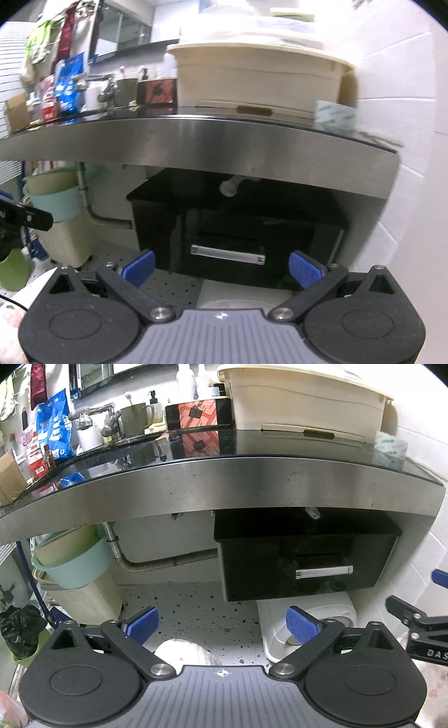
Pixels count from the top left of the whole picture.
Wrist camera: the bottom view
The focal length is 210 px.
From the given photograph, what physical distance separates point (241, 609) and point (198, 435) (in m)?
0.786

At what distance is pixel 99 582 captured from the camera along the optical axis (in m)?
0.747

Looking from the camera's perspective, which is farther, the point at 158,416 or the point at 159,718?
the point at 158,416

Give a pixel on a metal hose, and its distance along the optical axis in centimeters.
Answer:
(157, 562), 72.8 centimeters

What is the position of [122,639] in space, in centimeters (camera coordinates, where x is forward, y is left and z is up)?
(7.6, 4.5, -3.4)

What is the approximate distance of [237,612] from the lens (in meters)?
0.962

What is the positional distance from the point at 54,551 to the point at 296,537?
0.715 m

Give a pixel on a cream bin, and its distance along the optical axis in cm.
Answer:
(84, 602), 73.1 cm

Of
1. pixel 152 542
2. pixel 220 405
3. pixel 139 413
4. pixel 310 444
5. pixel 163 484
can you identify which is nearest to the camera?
pixel 163 484

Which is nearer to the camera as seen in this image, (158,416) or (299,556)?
(299,556)

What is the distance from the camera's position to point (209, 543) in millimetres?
957

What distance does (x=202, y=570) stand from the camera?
1.078 metres

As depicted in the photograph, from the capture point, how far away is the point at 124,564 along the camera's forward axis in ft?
2.204

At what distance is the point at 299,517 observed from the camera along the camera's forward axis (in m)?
0.436

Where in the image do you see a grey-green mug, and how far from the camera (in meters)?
(134,418), 0.532 meters

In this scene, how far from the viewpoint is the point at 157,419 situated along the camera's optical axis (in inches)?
22.55

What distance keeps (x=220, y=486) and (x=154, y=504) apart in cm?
9.5

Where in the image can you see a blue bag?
(54, 425)

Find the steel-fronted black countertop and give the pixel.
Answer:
[224,482]

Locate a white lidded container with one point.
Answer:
(312, 399)

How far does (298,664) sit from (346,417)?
1.785 feet

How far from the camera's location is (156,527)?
2.951 ft

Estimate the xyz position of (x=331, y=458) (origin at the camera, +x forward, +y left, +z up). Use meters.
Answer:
(0.229, -0.139, 0.138)
